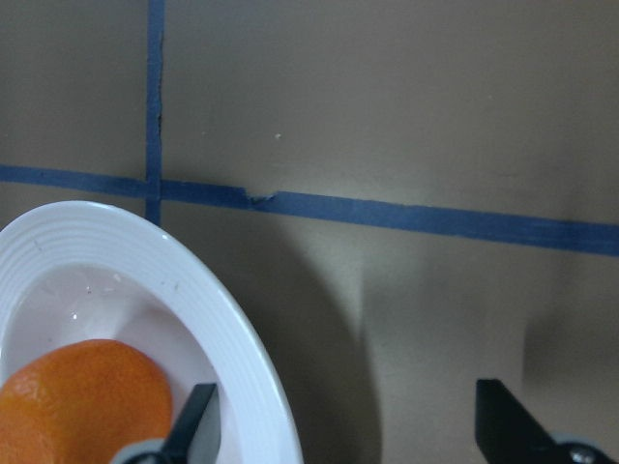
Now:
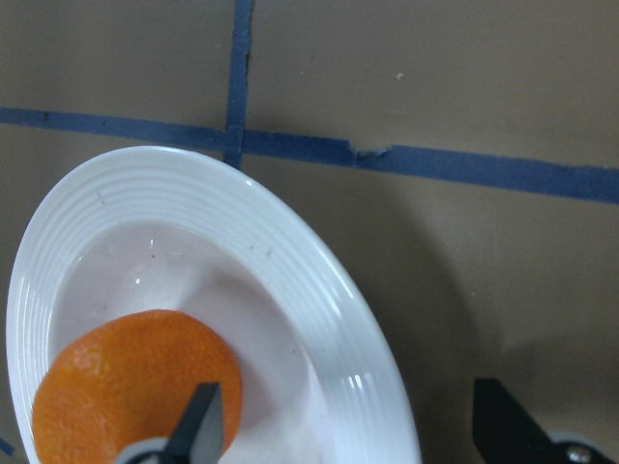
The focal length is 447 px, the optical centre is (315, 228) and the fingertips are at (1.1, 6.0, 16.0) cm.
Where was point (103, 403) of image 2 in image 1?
[40, 422]
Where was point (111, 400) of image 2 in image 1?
[47, 419]
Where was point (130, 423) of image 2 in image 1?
[64, 437]
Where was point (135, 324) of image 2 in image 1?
[70, 353]
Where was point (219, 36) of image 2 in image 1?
[135, 101]
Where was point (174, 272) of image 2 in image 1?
[109, 305]
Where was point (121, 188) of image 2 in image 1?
[54, 236]
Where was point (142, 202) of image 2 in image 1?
[73, 248]
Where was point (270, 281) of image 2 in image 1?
[179, 311]
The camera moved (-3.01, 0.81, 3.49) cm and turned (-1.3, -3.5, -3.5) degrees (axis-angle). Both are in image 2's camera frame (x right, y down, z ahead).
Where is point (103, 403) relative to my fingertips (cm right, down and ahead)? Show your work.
In image 1: (40, 422)
Lens distortion: small
With the camera's turn undone = (40, 422) rotated by (1.3, 3.5, 3.5) degrees = (68, 388)
Shift in x = 68 − 103 = -35 px
Pixels from centre = 68 − 315 = -247 px
Depth = (focal length × move right − pixels from centre × move ahead) ÷ shift = (447 × (-3.01) − (-247) × 3.49) ÷ (-35) = (-1345.47 − (-862.03)) ÷ (-35) = -483.44 ÷ (-35) = 13.8 cm
Right of the camera = (x − centre x) × depth ÷ focal length = (103 − 315) × 13.8 ÷ 447 = -6.5 cm
Down from the camera = (y − centre y) × depth ÷ focal length = (403 − 228) × 13.8 ÷ 447 = 5.4 cm
From the fingertips = (right, down, depth) − fingertips = (-6.5, 5.4, 13.8) − (1.1, 6.0, 16.0) = (-7.6, -0.6, -2.2) cm
Between the fingers? no
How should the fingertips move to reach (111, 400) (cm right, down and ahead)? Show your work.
In image 1: (47, 419)
Lens distortion: small
With the camera's turn undone = (47, 419) rotated by (1.3, 3.5, 3.5) degrees = (75, 386)
Shift in x = 75 − 111 = -36 px
Pixels from centre = 75 − 315 = -240 px
Depth = (focal length × move right − pixels from centre × move ahead) ÷ shift = (447 × (-3.01) − (-240) × 3.49) ÷ (-36) = (-1345.47 − (-837.6)) ÷ (-36) = -507.87 ÷ (-36) = 14.1 cm
Right of the camera = (x − centre x) × depth ÷ focal length = (111 − 315) × 14.1 ÷ 447 = -6.4 cm
Down from the camera = (y − centre y) × depth ÷ focal length = (400 − 228) × 14.1 ÷ 447 = 5.4 cm
From the fingertips = (right, down, depth) − fingertips = (-6.4, 5.4, 14.1) − (1.1, 6.0, 16.0) = (-7.5, -0.6, -1.9) cm
Between the fingers? no
